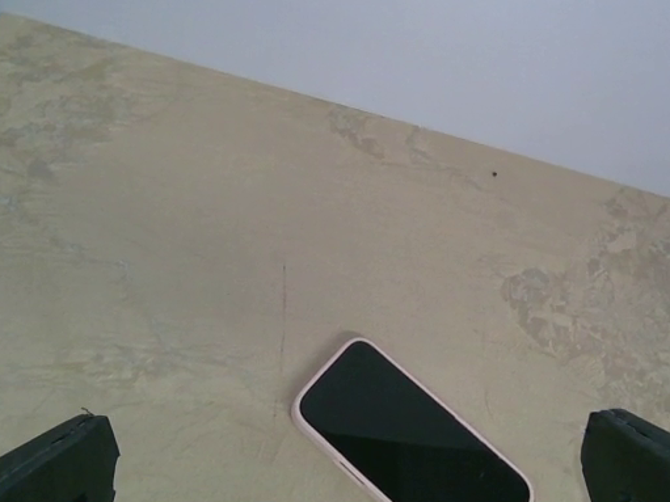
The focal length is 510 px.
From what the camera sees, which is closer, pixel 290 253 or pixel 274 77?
pixel 290 253

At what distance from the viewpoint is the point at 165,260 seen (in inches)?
13.55

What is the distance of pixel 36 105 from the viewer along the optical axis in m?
0.388

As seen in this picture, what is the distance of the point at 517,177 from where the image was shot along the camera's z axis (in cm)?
50.3

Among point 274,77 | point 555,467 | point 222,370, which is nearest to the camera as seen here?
point 222,370

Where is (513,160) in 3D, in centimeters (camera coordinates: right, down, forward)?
(18.1, -9.1, 51.7)

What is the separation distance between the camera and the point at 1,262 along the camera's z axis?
312 millimetres

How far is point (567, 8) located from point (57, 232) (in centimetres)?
41.4

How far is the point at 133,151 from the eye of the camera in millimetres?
389

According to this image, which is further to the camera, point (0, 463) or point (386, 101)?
point (386, 101)

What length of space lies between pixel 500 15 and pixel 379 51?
0.102 m

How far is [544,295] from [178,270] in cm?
29.1

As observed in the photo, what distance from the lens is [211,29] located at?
0.438 meters

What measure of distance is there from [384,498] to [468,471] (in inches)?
2.29

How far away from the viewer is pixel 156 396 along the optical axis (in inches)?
11.53

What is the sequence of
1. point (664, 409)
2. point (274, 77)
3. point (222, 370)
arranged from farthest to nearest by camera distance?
point (274, 77) → point (664, 409) → point (222, 370)

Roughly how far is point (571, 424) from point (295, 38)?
375 millimetres

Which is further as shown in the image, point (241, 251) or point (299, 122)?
point (299, 122)

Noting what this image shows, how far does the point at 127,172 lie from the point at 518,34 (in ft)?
1.086

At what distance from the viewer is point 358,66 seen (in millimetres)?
458

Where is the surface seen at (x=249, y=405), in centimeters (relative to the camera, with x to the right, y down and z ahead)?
(-5.1, 9.2, 30.4)

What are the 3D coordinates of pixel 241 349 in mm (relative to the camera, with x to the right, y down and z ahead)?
(-59, 62, 323)

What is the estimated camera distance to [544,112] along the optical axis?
1.588ft
